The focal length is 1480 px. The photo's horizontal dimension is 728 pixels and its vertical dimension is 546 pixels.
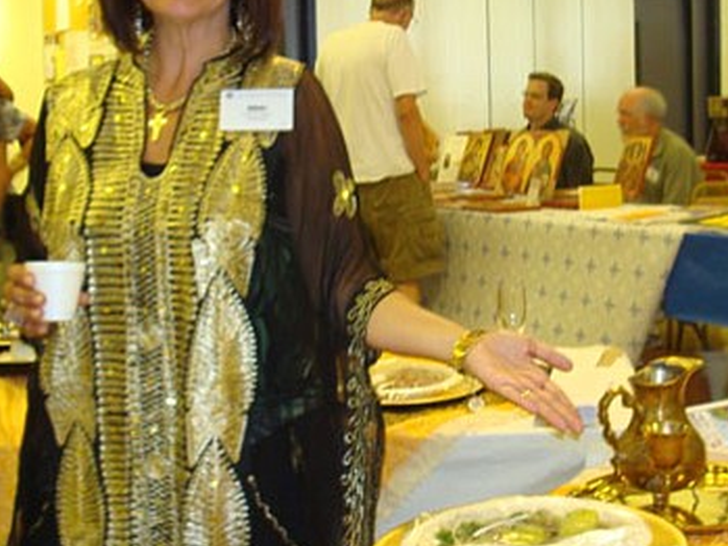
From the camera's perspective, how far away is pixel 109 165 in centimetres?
195

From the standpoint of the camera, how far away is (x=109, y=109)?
6.54ft

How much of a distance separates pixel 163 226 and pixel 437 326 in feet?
1.21

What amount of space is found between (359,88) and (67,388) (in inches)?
162

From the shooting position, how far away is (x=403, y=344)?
6.14 feet

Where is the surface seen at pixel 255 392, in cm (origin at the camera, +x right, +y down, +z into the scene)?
(-14, 15, 189)

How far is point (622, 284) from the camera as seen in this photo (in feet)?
16.7

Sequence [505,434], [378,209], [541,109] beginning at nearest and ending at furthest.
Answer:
[505,434] < [378,209] < [541,109]

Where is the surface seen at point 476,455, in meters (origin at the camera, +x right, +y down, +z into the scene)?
(0.19, 0.31, 2.54)

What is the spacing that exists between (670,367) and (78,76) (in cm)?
90

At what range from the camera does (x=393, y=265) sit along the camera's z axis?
6.06 meters

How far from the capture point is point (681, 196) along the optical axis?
625 centimetres

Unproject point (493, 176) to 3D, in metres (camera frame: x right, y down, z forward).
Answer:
(0.57, -0.43, 6.50)

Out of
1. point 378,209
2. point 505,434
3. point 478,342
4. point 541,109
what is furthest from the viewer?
point 541,109

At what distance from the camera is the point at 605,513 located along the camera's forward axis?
164 centimetres

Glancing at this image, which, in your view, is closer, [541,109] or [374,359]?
[374,359]

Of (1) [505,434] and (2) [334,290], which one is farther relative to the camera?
(1) [505,434]

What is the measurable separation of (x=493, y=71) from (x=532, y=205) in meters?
4.98

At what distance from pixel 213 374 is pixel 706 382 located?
3.33m

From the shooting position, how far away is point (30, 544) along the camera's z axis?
1.98 m

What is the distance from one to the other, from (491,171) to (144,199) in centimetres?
471

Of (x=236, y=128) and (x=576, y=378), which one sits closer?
(x=236, y=128)

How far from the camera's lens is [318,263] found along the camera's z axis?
6.36 feet
